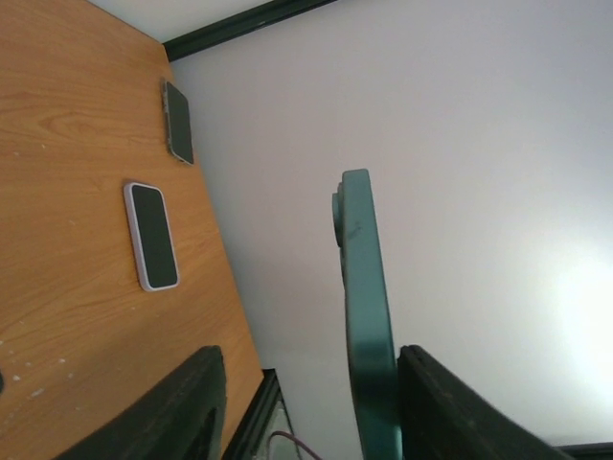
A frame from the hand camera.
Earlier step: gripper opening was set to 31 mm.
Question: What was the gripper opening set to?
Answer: The gripper opening was set to 31 mm.

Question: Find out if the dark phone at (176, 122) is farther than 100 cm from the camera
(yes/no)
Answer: No

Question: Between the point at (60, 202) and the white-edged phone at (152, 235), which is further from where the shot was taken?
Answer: It's the white-edged phone at (152, 235).

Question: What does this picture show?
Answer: A black gripper holds a slim teal object beside a wooden surface with two phones lying on it.

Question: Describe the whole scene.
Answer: A tilted wrist view shows a wooden surface on the left, with two phone-like objects lying on it, and a plain pale wall or panel on the right. Two dark gripper fingers reach in from the bottom, with a thin teal object between them. A bright glow lights the right side of the pale panel.

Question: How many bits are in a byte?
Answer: Eight

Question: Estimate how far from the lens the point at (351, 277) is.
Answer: Depth: 8.0 cm.

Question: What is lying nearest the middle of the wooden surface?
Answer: A phone with pale edges

